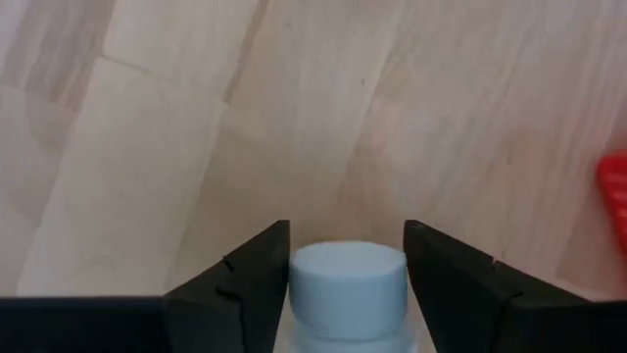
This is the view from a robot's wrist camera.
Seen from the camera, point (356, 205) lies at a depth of 11.6 centimetres.
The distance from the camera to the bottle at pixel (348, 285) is 8.1 centimetres.
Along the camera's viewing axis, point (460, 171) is 11.8 centimetres out.
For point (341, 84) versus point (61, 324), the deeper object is point (341, 84).
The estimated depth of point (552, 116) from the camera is 12.0 centimetres.
